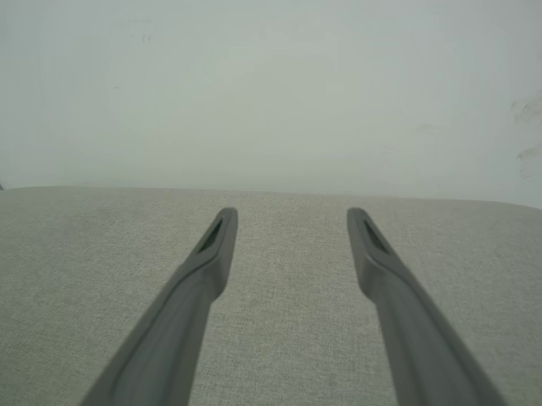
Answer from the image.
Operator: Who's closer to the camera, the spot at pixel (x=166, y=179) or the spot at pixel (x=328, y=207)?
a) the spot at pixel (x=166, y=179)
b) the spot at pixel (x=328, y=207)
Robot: b) the spot at pixel (x=328, y=207)
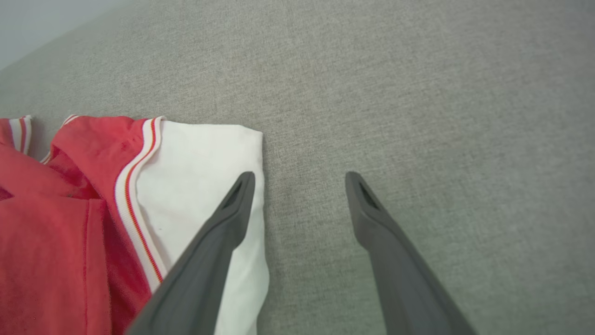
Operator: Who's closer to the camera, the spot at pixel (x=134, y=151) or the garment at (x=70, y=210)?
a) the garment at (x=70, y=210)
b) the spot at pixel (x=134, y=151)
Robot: a) the garment at (x=70, y=210)
